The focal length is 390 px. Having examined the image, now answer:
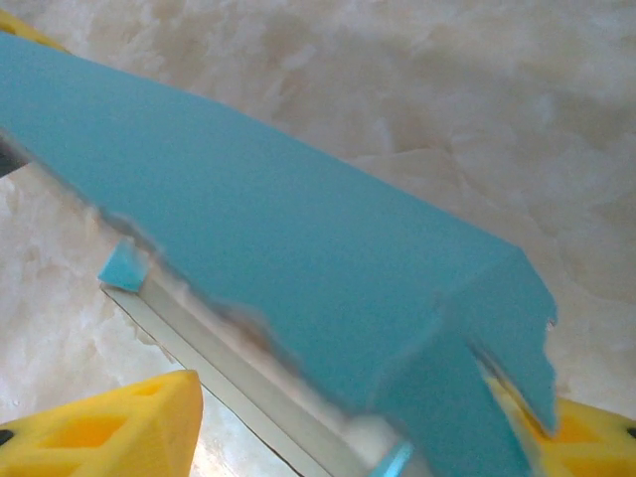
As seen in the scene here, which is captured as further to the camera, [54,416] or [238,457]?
[238,457]

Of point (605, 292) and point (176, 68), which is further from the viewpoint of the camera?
point (176, 68)

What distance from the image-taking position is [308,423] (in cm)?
19.9

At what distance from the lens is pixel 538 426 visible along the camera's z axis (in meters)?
0.07

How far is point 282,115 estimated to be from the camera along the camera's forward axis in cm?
26.1

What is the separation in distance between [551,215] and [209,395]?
20.6 cm

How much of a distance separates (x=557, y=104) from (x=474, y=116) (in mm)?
41

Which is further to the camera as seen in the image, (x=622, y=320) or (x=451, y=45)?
(x=451, y=45)

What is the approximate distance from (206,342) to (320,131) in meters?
0.15

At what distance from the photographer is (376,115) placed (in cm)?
23.7

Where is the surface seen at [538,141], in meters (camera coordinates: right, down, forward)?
(0.114, -0.052, 0.200)

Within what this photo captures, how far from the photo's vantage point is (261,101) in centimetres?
27.1

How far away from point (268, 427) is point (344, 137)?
172 mm

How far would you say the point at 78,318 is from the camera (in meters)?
0.28

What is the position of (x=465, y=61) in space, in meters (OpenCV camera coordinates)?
(0.086, -0.106, 0.226)

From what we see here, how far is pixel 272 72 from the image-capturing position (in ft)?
0.90

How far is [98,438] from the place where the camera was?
0.237 ft

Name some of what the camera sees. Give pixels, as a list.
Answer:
- blue wall [299, 258]
